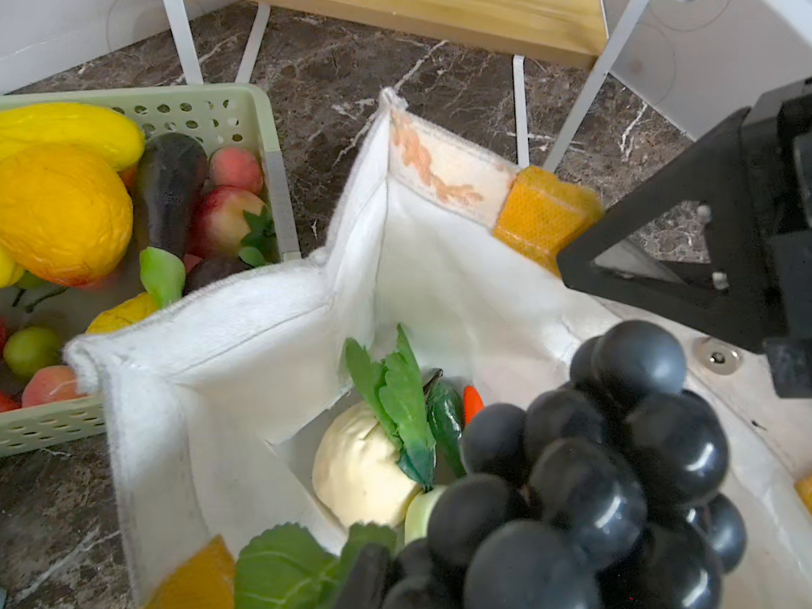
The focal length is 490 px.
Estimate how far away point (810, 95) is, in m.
0.146
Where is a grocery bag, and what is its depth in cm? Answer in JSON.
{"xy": [222, 381], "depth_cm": 19.3}
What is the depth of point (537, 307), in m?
0.226
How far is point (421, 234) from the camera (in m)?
0.222
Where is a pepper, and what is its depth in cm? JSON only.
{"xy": [443, 399], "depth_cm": 29.9}
